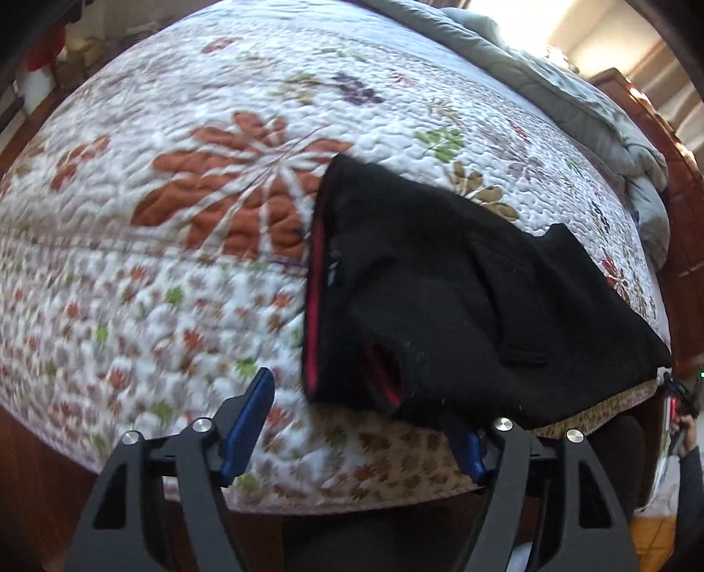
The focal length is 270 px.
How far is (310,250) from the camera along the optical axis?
0.564 feet

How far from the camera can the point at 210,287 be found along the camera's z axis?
0.15 metres

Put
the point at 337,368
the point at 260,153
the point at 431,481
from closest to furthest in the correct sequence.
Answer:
the point at 337,368 → the point at 431,481 → the point at 260,153

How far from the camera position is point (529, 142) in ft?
1.30

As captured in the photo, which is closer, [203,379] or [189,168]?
[203,379]

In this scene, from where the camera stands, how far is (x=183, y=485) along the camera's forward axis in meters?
0.05

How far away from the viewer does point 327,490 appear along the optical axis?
0.428 ft

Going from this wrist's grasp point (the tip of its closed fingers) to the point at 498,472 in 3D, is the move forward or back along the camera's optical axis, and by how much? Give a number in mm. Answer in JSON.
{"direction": "back", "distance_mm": 77}

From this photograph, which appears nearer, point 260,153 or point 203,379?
point 203,379

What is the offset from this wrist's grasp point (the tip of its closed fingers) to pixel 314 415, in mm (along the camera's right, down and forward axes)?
(-20, 30, 11)

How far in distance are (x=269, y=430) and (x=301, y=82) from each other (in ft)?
1.14

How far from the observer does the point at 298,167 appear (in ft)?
0.63

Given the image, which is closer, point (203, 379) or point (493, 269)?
point (203, 379)

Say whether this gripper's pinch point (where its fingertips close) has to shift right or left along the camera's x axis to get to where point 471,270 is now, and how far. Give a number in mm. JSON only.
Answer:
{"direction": "right", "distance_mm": 80}

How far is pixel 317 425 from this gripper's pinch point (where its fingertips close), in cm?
4.2

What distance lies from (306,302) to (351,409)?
0.228 feet

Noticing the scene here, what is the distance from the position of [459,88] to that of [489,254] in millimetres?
487

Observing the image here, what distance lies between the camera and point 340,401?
5.44 inches

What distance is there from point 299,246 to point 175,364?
4.26 inches

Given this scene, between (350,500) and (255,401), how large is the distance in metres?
0.10

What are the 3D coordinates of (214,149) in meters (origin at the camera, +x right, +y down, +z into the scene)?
(-0.109, -0.121, 0.173)

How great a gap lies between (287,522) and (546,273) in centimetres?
27.7

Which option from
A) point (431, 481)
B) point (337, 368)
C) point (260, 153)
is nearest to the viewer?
point (337, 368)

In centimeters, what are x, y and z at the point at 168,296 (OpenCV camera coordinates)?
(-11.1, -0.2, 13.7)

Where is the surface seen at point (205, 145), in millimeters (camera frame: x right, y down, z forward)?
(-118, -126, 171)

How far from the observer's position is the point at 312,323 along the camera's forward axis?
0.15 meters

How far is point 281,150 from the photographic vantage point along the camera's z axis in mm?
192
